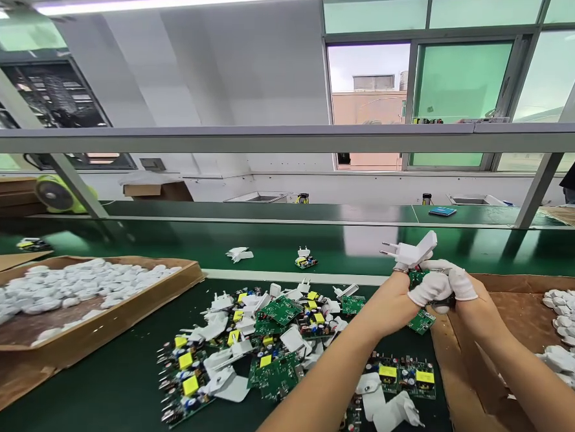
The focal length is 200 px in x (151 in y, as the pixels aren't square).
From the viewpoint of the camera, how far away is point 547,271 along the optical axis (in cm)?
106.2

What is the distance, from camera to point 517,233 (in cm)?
57.1

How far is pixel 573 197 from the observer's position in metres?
0.752

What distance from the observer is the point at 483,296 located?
5.28 inches

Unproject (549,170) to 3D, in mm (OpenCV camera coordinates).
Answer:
(885, -224, 434)

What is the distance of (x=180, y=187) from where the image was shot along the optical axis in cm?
340.9

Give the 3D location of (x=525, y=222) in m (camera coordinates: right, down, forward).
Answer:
(0.939, 0.032, 0.540)

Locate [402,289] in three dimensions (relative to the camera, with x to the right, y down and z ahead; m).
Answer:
(0.103, 0.094, 0.167)

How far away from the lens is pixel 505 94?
1294mm

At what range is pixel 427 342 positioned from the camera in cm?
26.8

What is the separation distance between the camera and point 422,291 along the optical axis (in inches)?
5.67

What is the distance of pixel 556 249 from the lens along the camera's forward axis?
0.864 m
